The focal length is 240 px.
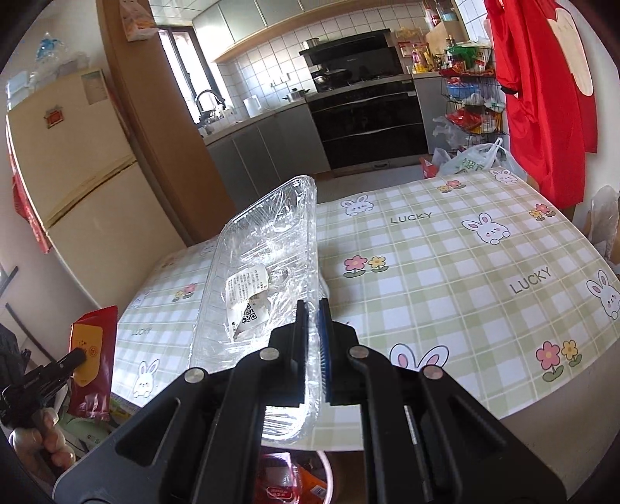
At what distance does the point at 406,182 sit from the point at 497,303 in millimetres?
1590

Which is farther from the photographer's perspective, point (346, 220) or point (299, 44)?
point (299, 44)

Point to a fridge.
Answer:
(78,202)

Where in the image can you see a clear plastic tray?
(264, 279)

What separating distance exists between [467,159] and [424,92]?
865 mm

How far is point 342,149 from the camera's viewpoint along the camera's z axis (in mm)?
1975

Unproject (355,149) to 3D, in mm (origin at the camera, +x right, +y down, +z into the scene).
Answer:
(394, -871, 1943)

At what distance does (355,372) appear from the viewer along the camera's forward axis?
74 millimetres

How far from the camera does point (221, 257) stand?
229 millimetres

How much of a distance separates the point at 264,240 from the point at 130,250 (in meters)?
0.77

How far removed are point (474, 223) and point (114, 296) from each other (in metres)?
1.05

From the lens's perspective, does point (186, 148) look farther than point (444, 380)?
Yes

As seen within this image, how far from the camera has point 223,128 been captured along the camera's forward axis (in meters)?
2.10

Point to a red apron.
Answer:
[543,101]

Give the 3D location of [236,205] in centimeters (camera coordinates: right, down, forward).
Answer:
(-44.1, -25.7, 137.0)

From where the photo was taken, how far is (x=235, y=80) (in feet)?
7.19

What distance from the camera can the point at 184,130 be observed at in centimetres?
88.8

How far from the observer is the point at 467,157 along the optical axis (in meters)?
0.98

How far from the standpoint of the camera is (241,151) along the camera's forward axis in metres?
1.43

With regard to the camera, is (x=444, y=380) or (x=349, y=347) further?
(x=349, y=347)
